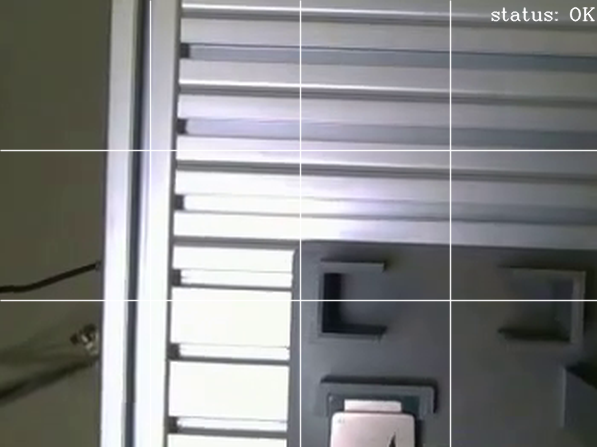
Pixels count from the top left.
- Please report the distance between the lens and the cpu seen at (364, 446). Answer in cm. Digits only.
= 32.8
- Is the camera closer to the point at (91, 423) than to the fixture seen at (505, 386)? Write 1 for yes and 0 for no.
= 0
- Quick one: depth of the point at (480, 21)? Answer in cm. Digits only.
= 35.2
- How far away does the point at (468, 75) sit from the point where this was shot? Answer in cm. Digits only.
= 35.2
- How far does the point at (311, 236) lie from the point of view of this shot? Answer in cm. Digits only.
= 35.8
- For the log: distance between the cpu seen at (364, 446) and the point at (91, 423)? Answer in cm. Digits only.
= 101.3
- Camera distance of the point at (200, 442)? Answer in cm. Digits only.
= 36.1
